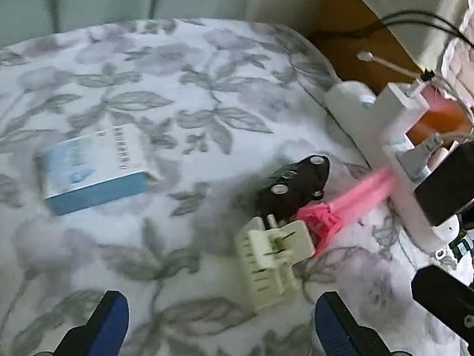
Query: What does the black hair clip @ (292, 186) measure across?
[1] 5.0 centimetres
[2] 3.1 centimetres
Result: 2
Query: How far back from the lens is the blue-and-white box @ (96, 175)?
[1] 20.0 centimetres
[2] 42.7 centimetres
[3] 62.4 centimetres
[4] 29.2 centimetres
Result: 1
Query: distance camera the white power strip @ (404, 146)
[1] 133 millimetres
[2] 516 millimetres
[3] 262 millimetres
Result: 3
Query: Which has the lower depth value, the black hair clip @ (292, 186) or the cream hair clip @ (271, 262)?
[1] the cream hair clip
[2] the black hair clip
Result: 1
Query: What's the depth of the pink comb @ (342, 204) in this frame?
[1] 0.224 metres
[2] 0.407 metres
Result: 1
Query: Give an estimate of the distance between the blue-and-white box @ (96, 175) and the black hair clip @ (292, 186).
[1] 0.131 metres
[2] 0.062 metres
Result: 1
